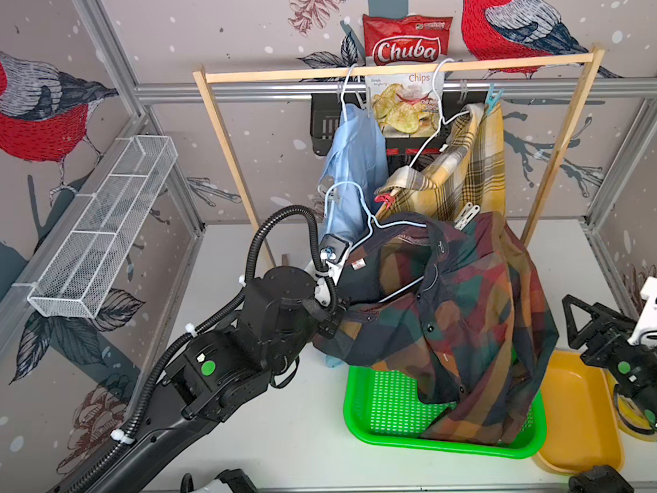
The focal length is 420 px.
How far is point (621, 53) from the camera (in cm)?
90.6
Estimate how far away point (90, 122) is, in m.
0.841
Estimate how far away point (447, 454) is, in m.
0.741
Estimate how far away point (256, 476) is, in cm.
81.0
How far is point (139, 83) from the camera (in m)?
0.933
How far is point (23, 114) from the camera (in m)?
0.685
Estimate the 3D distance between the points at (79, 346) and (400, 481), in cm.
66.7
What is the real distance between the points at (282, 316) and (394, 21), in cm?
70.5
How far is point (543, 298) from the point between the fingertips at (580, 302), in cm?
13.8
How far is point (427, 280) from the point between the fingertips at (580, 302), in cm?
23.3
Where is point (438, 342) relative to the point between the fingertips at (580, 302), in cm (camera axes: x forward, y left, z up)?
10.7, 19.9, -8.4
